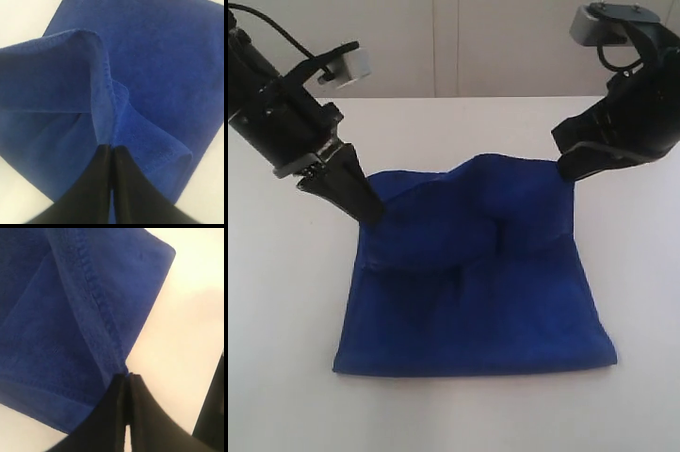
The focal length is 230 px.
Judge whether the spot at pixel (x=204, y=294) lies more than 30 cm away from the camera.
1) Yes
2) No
1
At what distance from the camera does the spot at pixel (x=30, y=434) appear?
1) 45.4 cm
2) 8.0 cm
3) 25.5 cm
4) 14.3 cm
3
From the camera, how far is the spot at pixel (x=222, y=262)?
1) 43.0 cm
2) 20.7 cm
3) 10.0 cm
1
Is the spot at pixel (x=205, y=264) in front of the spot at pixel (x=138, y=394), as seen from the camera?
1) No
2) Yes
1
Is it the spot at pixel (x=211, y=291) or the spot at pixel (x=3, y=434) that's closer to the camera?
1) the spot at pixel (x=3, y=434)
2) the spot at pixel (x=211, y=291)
1
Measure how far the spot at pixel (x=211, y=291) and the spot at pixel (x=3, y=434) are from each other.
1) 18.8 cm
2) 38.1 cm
2
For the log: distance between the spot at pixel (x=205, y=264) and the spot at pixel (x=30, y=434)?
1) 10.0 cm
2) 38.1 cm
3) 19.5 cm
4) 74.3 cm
2
